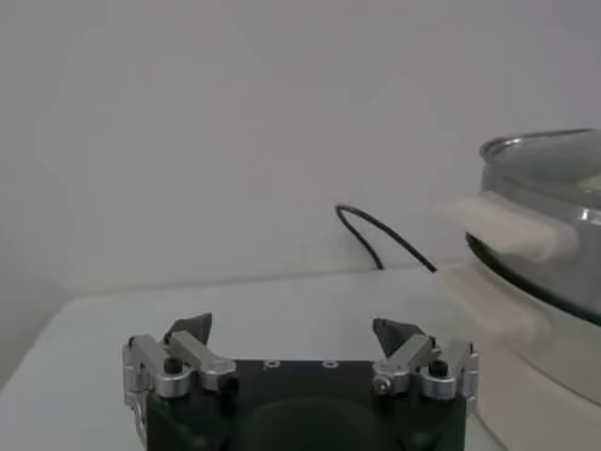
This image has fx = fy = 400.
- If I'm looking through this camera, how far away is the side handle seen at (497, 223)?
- I'd say 0.269m.
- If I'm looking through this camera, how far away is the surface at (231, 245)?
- I'd say 0.557m.
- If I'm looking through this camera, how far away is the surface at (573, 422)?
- I'd say 0.273m.
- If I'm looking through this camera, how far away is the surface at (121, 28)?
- I'd say 0.437m.
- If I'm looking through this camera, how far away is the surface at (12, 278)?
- I'd say 0.502m.
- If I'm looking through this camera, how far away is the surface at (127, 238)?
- I'd say 0.521m.
